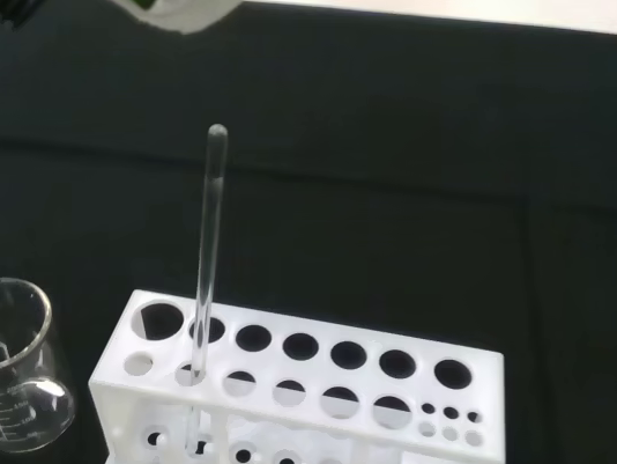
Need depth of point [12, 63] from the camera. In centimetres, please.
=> 78 cm
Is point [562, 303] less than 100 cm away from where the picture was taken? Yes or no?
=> yes
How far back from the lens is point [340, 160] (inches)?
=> 27 in
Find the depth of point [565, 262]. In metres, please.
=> 0.59 m
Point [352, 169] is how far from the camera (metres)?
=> 0.67 m
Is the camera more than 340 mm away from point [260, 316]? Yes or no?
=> yes
